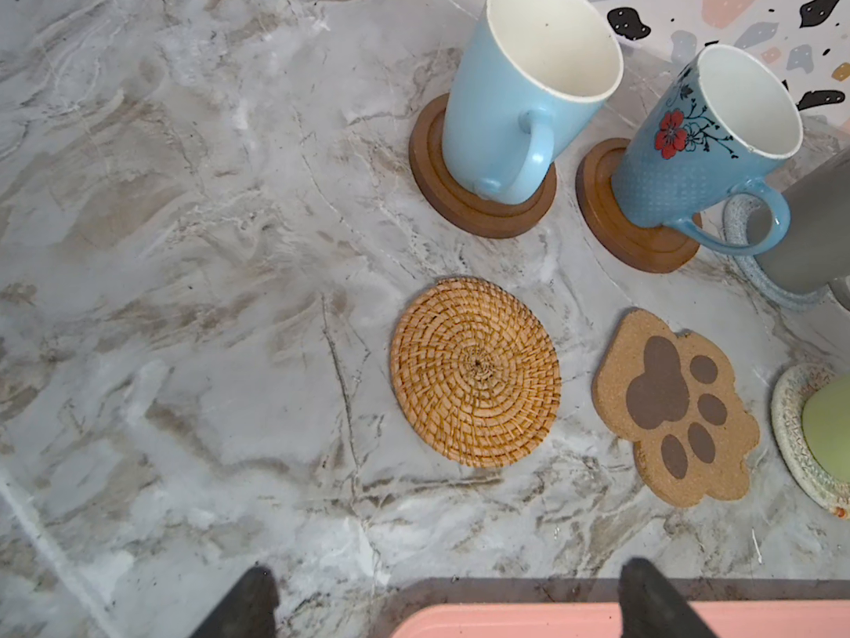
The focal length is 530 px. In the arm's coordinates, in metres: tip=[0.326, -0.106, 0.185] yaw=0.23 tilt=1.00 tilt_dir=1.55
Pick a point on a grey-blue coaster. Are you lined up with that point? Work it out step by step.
Grey-blue coaster: pixel (763, 280)
Where the gripper would land, going straight down: (310, 589)
Gap right in the image: about 0.336 m
Gap up in the image: about 0.204 m
Image right, in the arm's axes = (cos(yaw), sin(yaw)) = (cos(0.23), sin(0.23)) = (0.974, 0.228)
Image up, in the arm's axes = (-sin(yaw), cos(yaw)) = (-0.228, 0.974)
Move = gap right * image right + gap up * image up = 0.336 * (0.974, 0.228) + 0.204 * (-0.228, 0.974) = (0.281, 0.275) m
Goal = tip + move = (0.326, -0.106) + (0.281, 0.275) = (0.607, 0.169) m
Length of the move = sqrt(0.281^2 + 0.275^2) = 0.393 m
Lined up (within 0.02 m)? 0.393 >= 0.02, so no
